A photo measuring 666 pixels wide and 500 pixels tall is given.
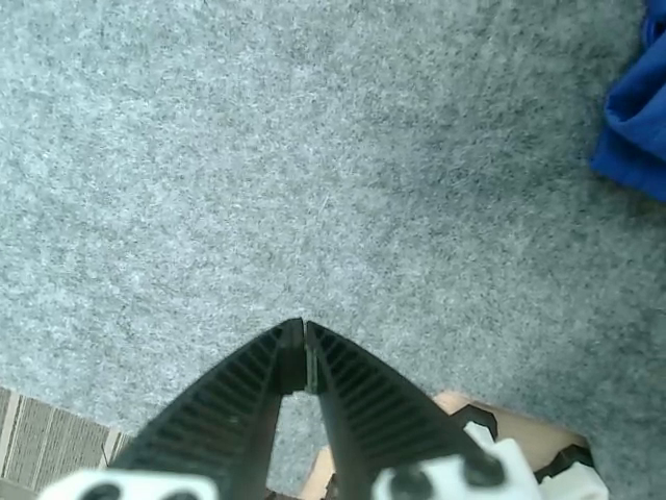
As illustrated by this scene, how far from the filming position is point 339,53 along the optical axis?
0.598ft

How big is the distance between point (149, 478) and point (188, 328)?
0.492 ft

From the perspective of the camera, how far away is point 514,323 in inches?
8.18

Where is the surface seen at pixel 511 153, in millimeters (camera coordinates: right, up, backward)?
(72, 39, -188)

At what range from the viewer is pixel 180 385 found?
23.0 centimetres

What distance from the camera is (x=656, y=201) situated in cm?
19.1

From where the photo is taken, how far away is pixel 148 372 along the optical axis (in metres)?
0.229

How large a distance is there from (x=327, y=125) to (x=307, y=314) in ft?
0.274

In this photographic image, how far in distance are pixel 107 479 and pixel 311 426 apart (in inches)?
6.57

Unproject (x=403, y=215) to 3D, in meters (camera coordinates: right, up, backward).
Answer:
(0.030, 0.015, -0.198)

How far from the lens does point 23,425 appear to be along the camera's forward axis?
114.5cm

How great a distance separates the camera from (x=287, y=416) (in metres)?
0.230

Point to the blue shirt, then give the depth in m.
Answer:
(637,119), 0.158 m

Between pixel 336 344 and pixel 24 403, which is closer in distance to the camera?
pixel 336 344

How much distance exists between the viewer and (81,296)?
0.220m

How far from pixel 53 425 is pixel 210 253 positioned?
1.184m

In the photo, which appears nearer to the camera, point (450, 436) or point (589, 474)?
point (450, 436)

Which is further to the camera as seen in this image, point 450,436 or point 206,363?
point 206,363
